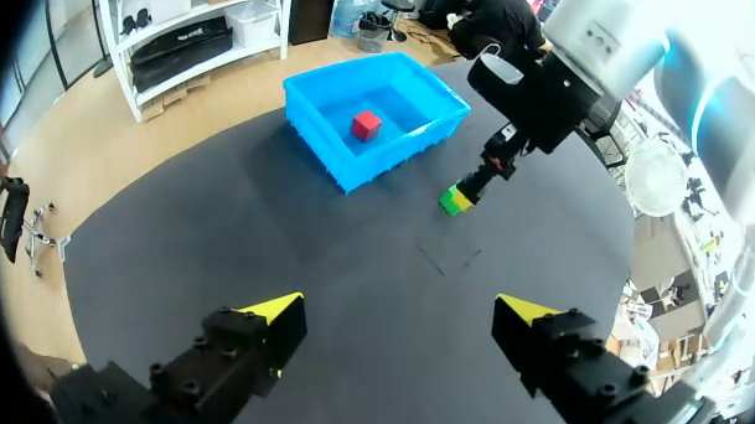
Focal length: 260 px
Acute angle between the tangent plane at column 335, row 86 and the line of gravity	4°
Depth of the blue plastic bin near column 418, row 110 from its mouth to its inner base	6.8 cm
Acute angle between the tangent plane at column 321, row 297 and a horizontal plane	0°
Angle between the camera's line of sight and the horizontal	60°
